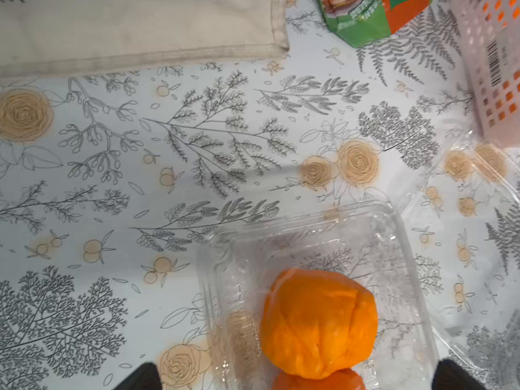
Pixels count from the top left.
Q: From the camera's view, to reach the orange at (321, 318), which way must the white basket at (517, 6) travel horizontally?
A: left
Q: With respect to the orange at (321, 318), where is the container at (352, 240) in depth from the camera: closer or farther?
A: farther
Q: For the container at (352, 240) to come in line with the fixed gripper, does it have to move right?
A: no
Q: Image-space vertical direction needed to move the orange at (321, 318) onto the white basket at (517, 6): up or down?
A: up
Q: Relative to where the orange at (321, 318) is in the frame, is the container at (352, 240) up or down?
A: up
